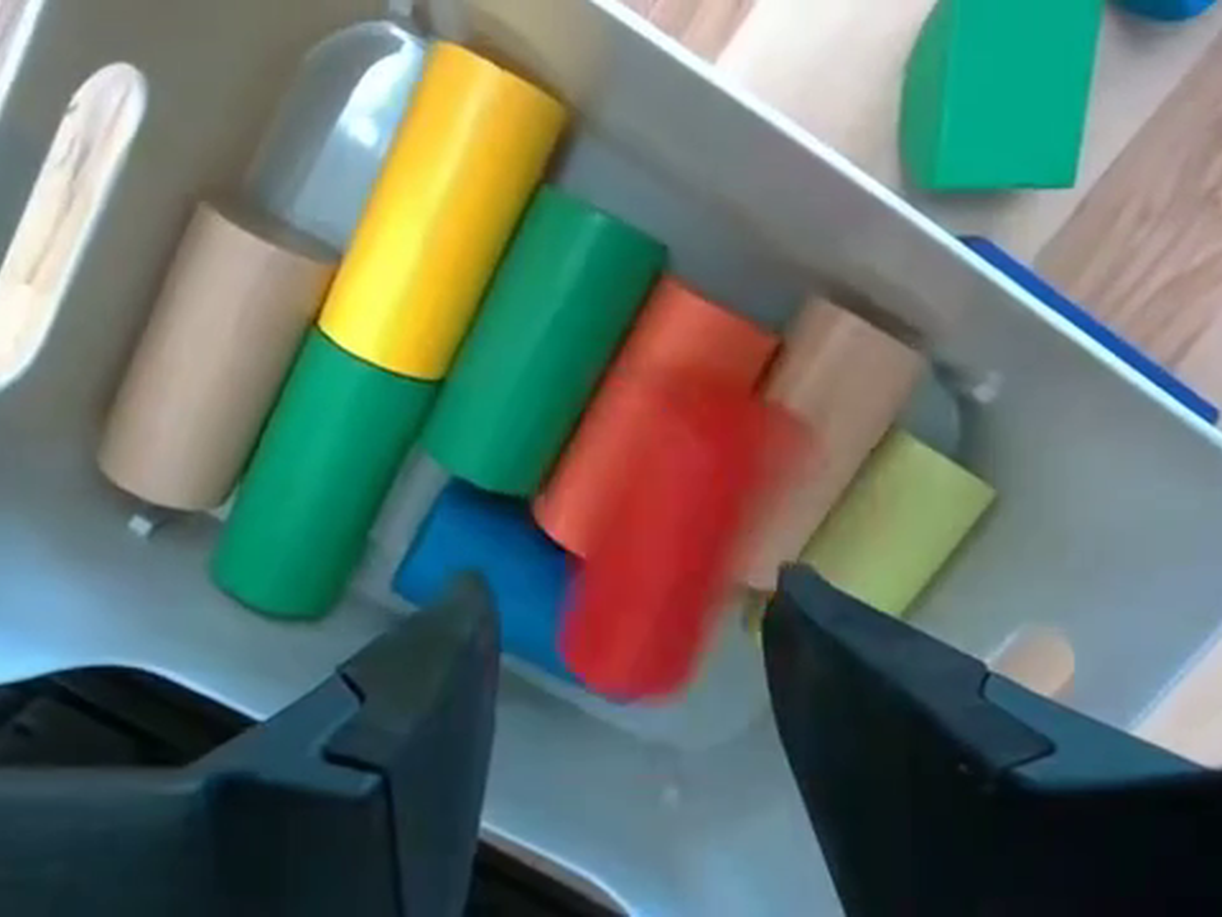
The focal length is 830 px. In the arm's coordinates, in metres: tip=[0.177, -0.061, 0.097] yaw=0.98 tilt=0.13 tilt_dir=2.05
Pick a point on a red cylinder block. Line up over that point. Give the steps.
Red cylinder block: at (660, 533)
Where the gripper would land: (584, 492)
Error right in the picture ≈ 0.013 m
Error up in the picture ≈ -0.006 m
Picture right, in the arm's axes = (cos(yaw), sin(yaw)) = (cos(0.98), sin(0.98)) = (0.557, 0.830)
Picture up, in the arm's axes = (-sin(yaw), cos(yaw)) = (-0.830, 0.557)
Move = error right * picture right + error up * picture up = 0.013 * (0.557, 0.830) + (-0.006) * (-0.830, 0.557) = (0.012, 0.007) m
Goal = tip + move = (0.177, -0.061) + (0.012, 0.007) = (0.189, -0.054) m
Length of the move = sqrt(0.012^2 + 0.007^2) = 0.014 m
Lined up already (within 0.02 m)? 0.014 < 0.02, so yes
